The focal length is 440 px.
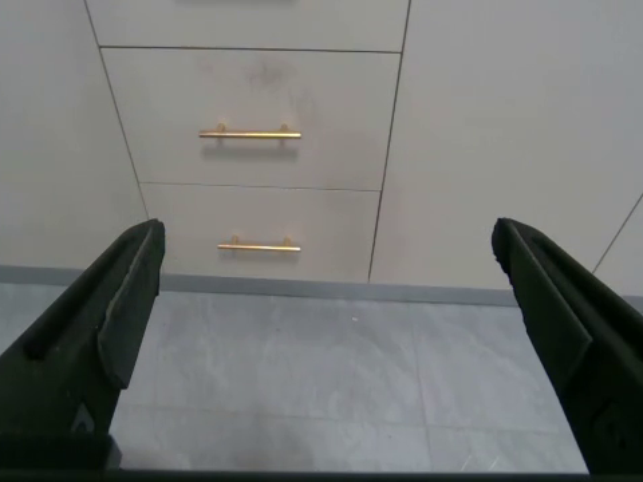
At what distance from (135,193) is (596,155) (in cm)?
76.9

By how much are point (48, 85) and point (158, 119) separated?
0.546ft

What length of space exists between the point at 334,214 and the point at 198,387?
0.422 meters

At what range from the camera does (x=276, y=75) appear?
61.4cm

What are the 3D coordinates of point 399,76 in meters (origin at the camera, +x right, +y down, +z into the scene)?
(0.108, -0.228, 0.613)

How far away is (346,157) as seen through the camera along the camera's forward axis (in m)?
0.705

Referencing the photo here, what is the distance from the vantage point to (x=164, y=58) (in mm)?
599

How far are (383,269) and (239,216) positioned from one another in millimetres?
309

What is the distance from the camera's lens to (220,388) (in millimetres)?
835

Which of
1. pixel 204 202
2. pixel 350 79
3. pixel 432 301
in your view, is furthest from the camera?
pixel 432 301

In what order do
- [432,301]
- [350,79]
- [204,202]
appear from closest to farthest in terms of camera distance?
[350,79], [204,202], [432,301]

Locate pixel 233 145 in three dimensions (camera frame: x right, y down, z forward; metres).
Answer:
(-0.140, -0.153, 0.693)

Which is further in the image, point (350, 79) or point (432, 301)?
point (432, 301)

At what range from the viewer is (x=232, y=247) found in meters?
0.841

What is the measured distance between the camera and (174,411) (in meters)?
0.797

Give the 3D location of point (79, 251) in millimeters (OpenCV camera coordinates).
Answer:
(-508, 21, 893)

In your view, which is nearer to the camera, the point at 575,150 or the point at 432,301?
the point at 575,150

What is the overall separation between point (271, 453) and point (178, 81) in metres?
0.634

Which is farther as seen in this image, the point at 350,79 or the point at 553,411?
the point at 553,411

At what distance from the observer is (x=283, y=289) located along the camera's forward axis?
3.205 ft

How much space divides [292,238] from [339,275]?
0.443ft

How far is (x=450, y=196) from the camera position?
2.487 ft

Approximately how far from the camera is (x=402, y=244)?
33.02 inches
